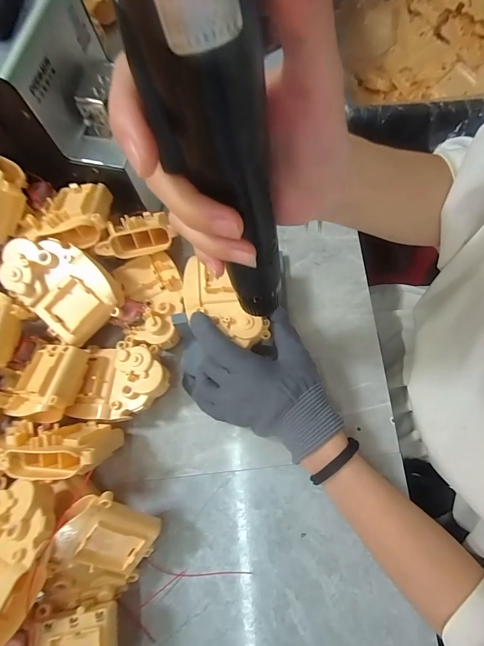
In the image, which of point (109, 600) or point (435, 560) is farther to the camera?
point (109, 600)

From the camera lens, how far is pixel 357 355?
1.054ft

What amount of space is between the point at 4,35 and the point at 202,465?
14.70 inches

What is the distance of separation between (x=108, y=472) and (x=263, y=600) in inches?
7.28

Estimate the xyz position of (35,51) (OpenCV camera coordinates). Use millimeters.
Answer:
(-160, -207, 318)

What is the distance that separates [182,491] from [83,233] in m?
0.258

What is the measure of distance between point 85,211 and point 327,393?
281 millimetres

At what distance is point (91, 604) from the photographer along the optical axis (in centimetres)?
22.7

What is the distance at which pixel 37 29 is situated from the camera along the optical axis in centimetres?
31.8

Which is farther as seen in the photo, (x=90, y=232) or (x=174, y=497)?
(x=90, y=232)

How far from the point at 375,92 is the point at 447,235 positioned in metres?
0.485

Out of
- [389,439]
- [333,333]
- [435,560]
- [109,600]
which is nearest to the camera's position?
[435,560]

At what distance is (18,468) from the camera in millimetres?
254

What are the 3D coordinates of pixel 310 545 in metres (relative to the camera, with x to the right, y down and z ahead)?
(0.062, 0.203, 0.255)

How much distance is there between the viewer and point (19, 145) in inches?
13.45

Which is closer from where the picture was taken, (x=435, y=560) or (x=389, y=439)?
(x=435, y=560)

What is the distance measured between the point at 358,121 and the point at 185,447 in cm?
48.3

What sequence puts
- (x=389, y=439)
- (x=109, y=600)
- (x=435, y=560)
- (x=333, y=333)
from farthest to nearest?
(x=333, y=333) → (x=389, y=439) → (x=109, y=600) → (x=435, y=560)

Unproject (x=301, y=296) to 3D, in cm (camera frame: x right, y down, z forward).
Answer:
(6.7, -2.2, 35.3)

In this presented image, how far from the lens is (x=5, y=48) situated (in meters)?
0.301

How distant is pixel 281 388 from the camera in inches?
10.12

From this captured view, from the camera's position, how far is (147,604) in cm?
25.1

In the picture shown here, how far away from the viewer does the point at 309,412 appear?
254 millimetres
